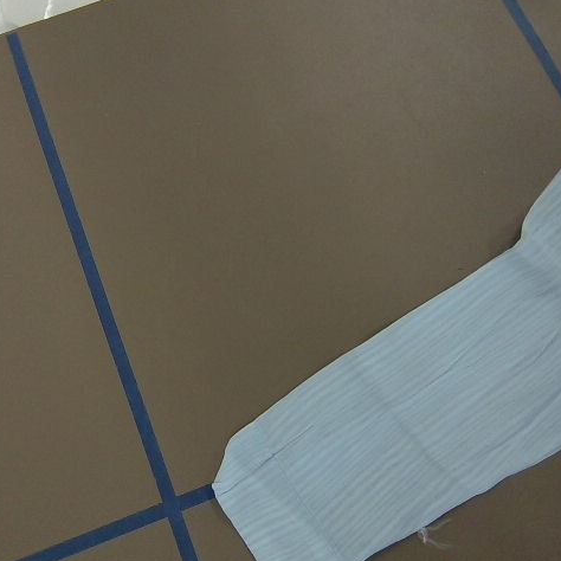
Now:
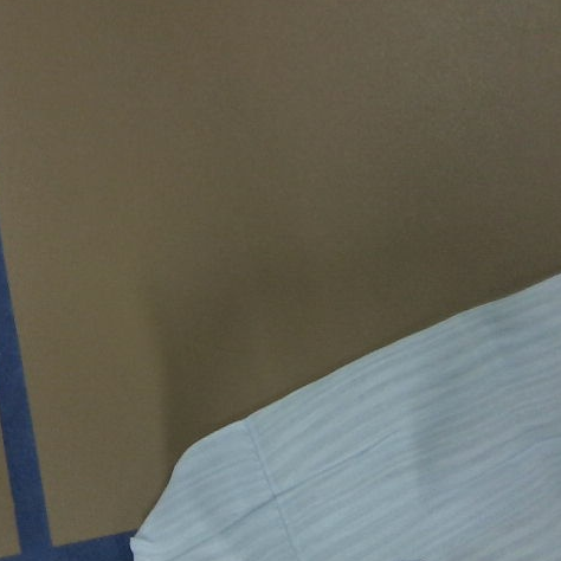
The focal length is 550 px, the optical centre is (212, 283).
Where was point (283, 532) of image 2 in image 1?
[280, 470]
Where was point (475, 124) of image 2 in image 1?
[336, 265]
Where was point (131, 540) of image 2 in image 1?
[212, 484]
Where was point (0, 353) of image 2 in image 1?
[137, 409]
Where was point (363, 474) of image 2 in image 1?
[312, 436]
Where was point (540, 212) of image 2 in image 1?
[374, 300]
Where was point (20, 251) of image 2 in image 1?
[138, 361]
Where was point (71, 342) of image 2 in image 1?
[168, 399]
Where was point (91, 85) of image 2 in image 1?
[157, 280]
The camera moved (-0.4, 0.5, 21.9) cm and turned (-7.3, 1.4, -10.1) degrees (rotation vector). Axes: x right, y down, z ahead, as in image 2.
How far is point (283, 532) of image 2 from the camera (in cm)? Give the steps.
In image 1: (280, 470)
Lens distortion: small
With the camera's turn undone = (280, 470) rotated by (7.3, -1.4, 10.1) degrees = (238, 402)
Parallax in y = 402 − 532 = -130 px
Pixels from centre = 402 − 283 = 119 px
Depth = (focal length × move down − pixels from centre × move ahead) ÷ parallax = (550 × 0.5 − 119 × 21.9) ÷ (-130) = (275 − 2606.1) ÷ (-130) = -2331.1 ÷ (-130) = 17.9 cm
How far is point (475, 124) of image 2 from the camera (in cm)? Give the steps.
In image 1: (336, 265)
Lens distortion: small
With the camera's turn undone = (336, 265) rotated by (7.3, -1.4, 10.1) degrees = (331, 216)
Parallax in x = 331 − 475 = -144 px
Pixels from centre = 331 − 212 = 119 px
Depth = (focal length × move right − pixels from centre × move ahead) ÷ parallax = (550 × (-0.4) − 119 × 21.9) ÷ (-144) = (-220 − 2606.1) ÷ (-144) = -2826.1 ÷ (-144) = 19.6 cm
